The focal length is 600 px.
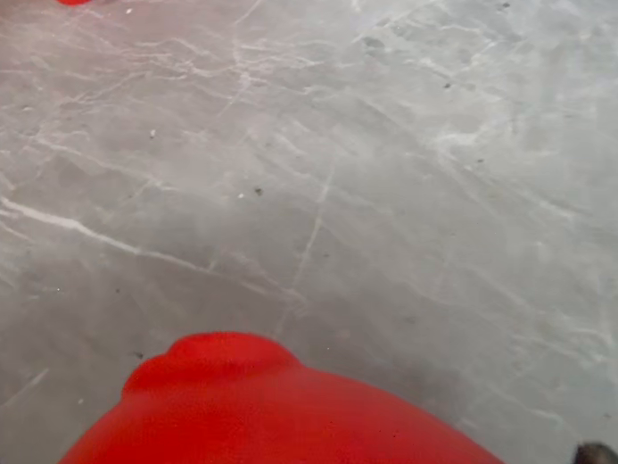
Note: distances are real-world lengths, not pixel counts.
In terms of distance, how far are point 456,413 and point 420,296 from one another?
0.03m

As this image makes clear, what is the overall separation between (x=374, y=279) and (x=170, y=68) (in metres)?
0.10

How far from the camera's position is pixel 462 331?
0.587ft

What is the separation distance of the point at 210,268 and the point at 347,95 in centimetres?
7.1

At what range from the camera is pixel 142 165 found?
0.681 feet

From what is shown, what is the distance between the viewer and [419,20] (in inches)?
8.05

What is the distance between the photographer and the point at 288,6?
0.703 feet

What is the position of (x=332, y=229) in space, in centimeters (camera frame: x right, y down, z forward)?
(0.7, -0.2, 19.2)

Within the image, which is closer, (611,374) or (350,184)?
(611,374)

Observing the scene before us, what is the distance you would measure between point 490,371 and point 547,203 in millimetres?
50

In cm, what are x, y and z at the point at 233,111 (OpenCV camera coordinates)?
(-2.7, -4.0, 20.7)

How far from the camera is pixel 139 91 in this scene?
0.705ft

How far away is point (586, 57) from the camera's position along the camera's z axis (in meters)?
0.19

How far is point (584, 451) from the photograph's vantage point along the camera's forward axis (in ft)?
0.33

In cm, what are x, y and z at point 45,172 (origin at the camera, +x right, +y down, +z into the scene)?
(-9.6, -2.1, 21.3)

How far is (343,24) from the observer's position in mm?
209

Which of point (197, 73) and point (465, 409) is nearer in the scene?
point (465, 409)

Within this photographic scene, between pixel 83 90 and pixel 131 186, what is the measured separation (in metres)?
0.04

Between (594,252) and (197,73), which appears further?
(197,73)

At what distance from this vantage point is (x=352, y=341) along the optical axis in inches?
7.21

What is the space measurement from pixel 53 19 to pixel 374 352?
0.17m
